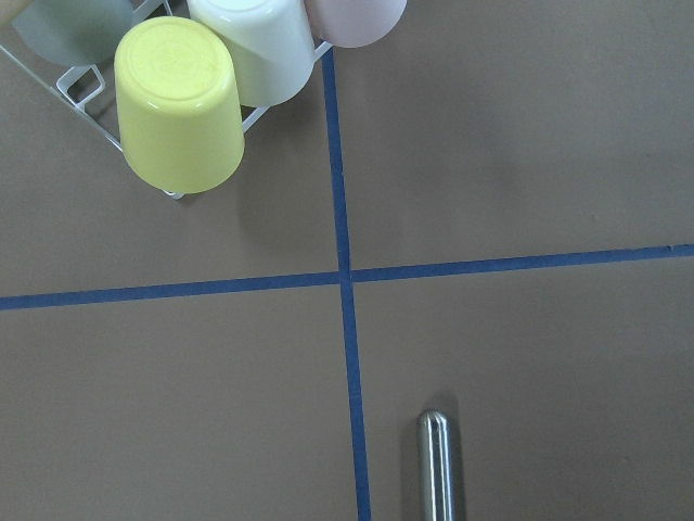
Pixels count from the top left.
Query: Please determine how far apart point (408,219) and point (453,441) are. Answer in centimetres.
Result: Taking depth into account, point (408,219) and point (453,441) are 18 cm apart.
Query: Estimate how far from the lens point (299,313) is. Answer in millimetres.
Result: The distance between the lens and point (299,313) is 394 mm.
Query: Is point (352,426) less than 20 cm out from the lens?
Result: No.
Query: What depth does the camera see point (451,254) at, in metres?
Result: Looking through the camera, point (451,254) is about 0.40 m away.
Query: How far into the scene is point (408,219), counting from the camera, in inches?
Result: Point (408,219) is at a depth of 16 in.
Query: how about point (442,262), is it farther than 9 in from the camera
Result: Yes.
